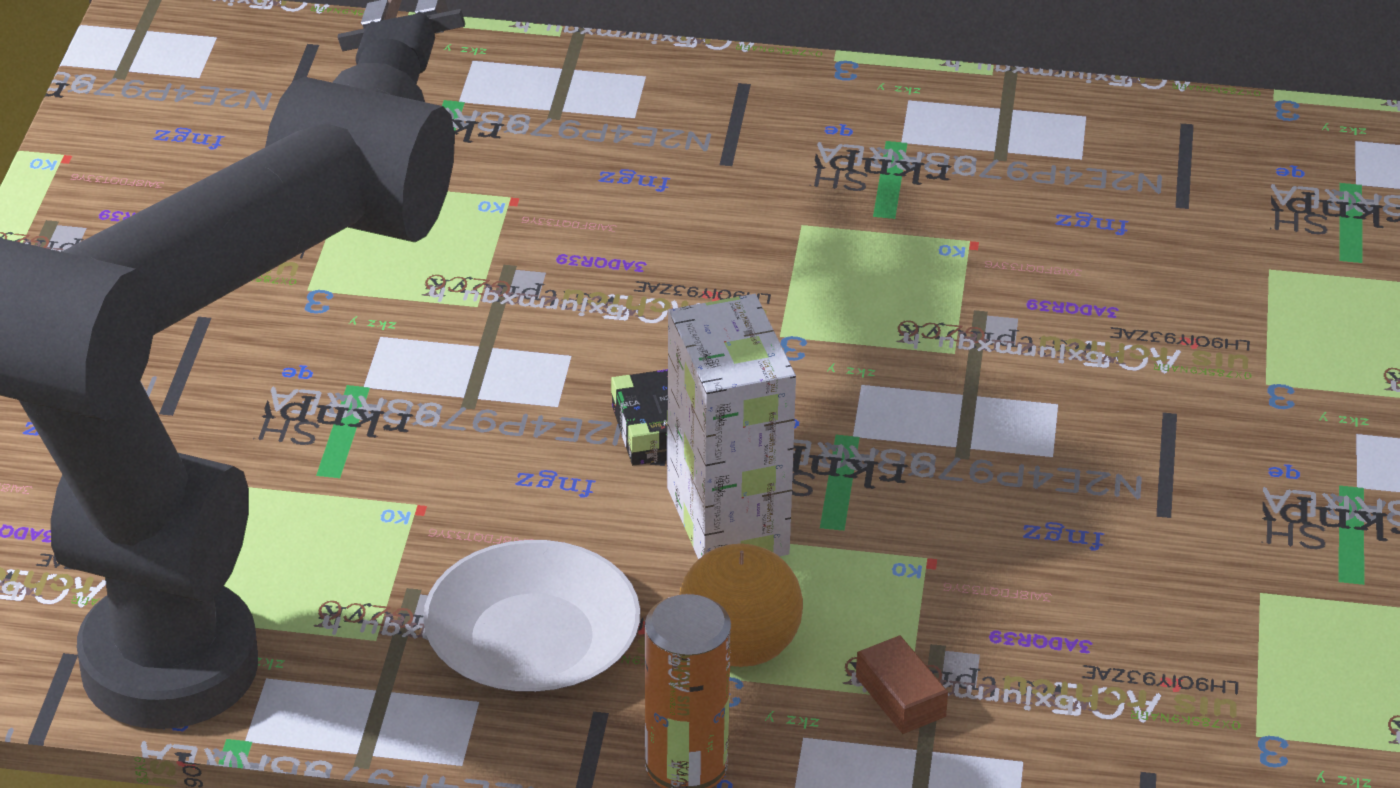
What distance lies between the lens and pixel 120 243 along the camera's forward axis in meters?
2.004

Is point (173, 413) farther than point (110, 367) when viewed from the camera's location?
Yes

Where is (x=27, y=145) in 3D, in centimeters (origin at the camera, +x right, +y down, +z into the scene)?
(-53.1, -19.6, 271.7)

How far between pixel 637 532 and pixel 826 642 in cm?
16.7

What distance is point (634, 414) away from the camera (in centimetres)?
243.5

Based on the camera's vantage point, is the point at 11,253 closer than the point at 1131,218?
Yes

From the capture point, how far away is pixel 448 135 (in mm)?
2218

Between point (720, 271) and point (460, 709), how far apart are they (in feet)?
1.617

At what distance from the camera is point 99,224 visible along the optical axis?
264.1 cm

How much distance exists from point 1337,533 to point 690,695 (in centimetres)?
52.5

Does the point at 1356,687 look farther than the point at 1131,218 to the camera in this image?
No

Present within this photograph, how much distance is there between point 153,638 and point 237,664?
0.059 metres

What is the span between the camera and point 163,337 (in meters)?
2.539

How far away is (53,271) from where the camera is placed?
76.64 inches

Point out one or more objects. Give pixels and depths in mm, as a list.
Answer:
- block [901,684]: 2238 mm
- can [687,692]: 2132 mm

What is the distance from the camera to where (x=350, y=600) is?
233.0cm

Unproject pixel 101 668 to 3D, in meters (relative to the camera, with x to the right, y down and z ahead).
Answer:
(-0.388, 0.178, 2.230)

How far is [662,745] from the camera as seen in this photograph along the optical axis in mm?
2170
